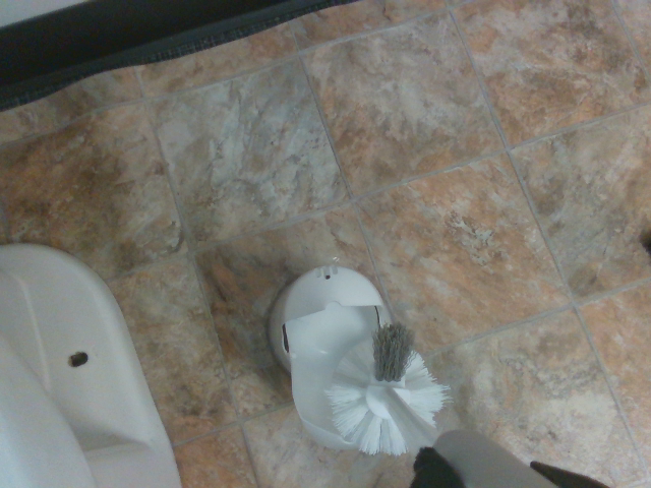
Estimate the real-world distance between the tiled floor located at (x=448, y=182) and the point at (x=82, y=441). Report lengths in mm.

About 498 mm

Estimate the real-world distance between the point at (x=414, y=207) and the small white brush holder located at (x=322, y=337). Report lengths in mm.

About 224 mm

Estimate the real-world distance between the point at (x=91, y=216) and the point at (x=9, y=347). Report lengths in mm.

About 383 mm

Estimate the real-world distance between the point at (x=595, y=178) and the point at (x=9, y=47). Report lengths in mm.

About 701 mm

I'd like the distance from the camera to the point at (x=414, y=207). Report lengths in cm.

About 73.6 cm

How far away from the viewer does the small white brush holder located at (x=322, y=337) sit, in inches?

About 23.3 in

